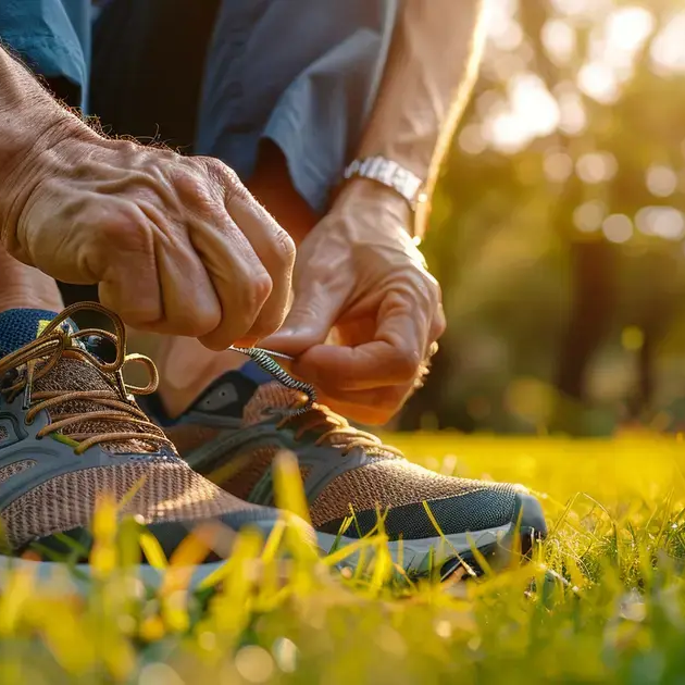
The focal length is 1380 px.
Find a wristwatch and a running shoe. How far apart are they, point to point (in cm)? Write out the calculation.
Wristwatch: pixel (389, 177), depth ~ 108.3 cm
Running shoe: pixel (33, 458), depth ~ 78.2 cm
Difference across the image ~ 30.1 cm
Depth difference = 108.3 - 78.2 = 30.1 cm
Total distance = sqrt(difference across the image**2 + depth difference**2) = sqrt(30.1**2 + 30.1**2) = 42.6 cm
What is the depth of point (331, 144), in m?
1.116
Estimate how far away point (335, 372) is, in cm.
93.8
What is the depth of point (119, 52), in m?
1.262
